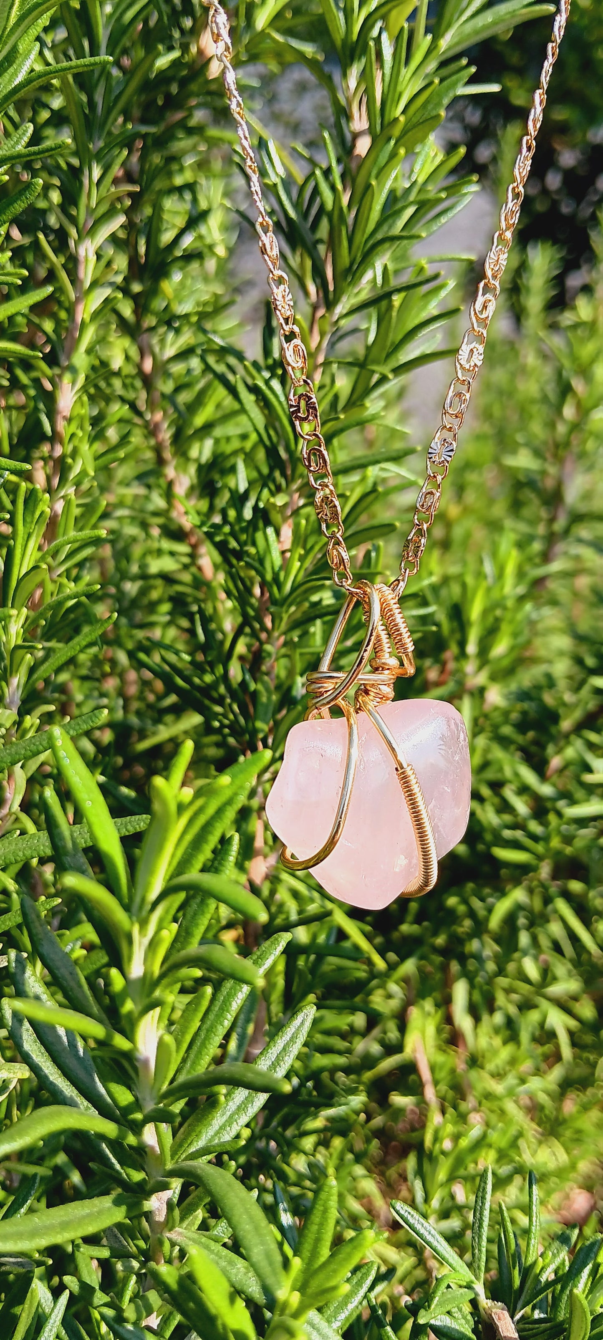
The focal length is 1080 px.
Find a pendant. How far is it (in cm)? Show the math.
Pixel: (373, 772)
Endpoints: (367, 906), (378, 587)
Size in the image = √((378 − 367)² + (906 − 587)²) = 319 px
Physical size ≈ 3.8 cm
Depth = focal length × physical size ÷ size in the image = 1080 × 3.8 ÷ 319 = 12.9 cm
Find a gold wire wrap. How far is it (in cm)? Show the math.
Pixel: (369, 702)
Endpoints: (361, 582), (401, 895)
Size in the image = √((401 − 361)² + (895 − 582)²) = 316 px
Physical size ≈ 3.9 cm
Depth = focal length × physical size ÷ size in the image = 1080 × 3.9 ÷ 316 = 13.3 cm
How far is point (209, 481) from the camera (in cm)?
17.2
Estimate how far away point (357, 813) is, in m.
0.128
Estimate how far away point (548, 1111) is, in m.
0.186
